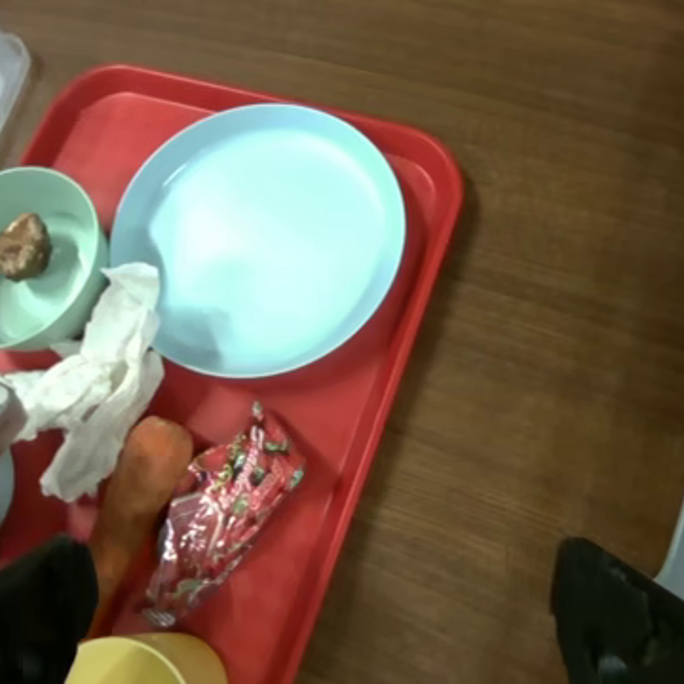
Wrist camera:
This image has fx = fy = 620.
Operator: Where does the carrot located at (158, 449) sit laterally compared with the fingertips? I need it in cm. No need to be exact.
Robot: 9 cm to the left
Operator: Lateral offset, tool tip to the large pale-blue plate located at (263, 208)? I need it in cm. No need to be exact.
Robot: 4 cm to the left
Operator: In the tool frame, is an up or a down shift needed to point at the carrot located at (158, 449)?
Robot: Down
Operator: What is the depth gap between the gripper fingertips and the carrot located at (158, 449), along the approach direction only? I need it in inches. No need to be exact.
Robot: 8 in
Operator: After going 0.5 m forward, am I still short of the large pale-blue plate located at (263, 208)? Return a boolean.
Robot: False
